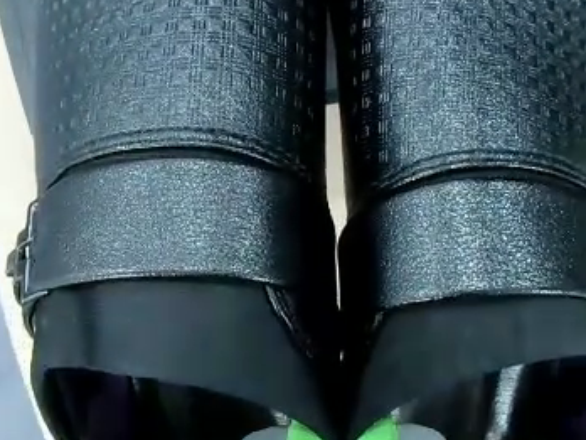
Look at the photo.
How far is the surface at (133,395) from me, looking through this camera? Say it as you would aloud. -> thirteen centimetres
How far is the surface at (423,54) from me, looking through this camera? Say it as you would aloud. -> eleven centimetres
How far is the surface at (317,408) from me, looking through this camera? Say it as you would aloud. -> eleven centimetres
How far is the surface at (140,46) from me, looking through this camera? Say it as you would aloud. -> eleven centimetres
